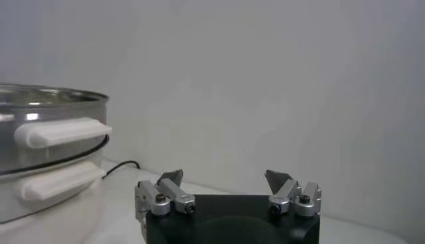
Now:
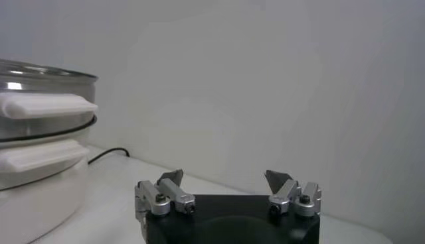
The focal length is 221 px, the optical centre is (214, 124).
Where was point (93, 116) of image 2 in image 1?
[106, 135]
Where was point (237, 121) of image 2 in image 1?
[244, 128]
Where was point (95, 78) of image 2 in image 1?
[107, 98]
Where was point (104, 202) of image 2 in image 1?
[120, 217]
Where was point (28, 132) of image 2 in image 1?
[49, 158]
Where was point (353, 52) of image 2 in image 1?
[355, 55]
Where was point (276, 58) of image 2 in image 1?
[279, 65]
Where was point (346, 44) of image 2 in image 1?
[348, 47]
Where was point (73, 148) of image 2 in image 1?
[90, 170]
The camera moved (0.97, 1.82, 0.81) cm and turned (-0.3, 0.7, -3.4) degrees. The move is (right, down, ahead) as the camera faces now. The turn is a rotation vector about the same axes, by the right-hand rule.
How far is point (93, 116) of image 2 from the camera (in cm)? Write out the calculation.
Match in image 1: (106, 135)
Lens distortion: small
With the camera's turn undone = (106, 135) rotated by (0.3, -0.7, 3.4) degrees = (102, 127)
Parallax in y = 127 - 116 = 11 px
Pixels from centre = 127 - 124 = 3 px
Depth = (focal length · move down - pixels from centre · move ahead) / parallax = (221 · 1.82 - 3 · 0.81) / 11 = (402.22 - 2.43) / 11 = 399.79 / 11 = 36.3 cm
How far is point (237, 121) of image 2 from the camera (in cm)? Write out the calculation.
Match in image 1: (244, 128)
Lens distortion: small
With the camera's turn undone = (244, 128) rotated by (0.3, -0.7, 3.4) degrees = (241, 129)
Parallax in y = 129 - 121 = 8 px, too small to triangulate
Depth ≈ 51.4 cm
